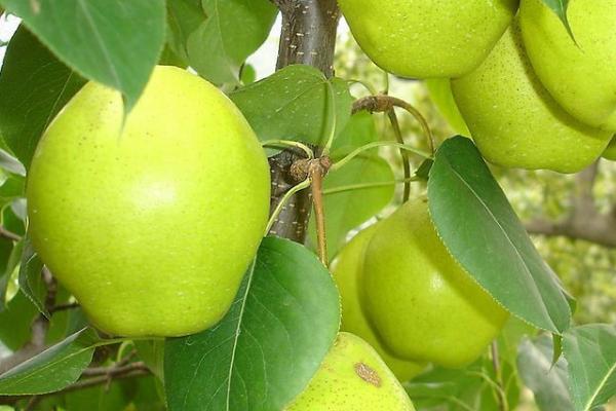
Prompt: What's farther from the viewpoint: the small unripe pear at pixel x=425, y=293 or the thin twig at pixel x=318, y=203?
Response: the small unripe pear

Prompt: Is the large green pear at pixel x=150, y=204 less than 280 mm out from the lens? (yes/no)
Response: no

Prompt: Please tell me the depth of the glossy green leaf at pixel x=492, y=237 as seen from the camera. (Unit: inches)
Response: roughly 20.8 in

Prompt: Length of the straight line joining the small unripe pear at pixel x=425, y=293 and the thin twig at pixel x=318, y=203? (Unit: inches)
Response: roughly 4.2 in

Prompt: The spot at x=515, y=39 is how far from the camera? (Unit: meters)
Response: roughly 0.555 m

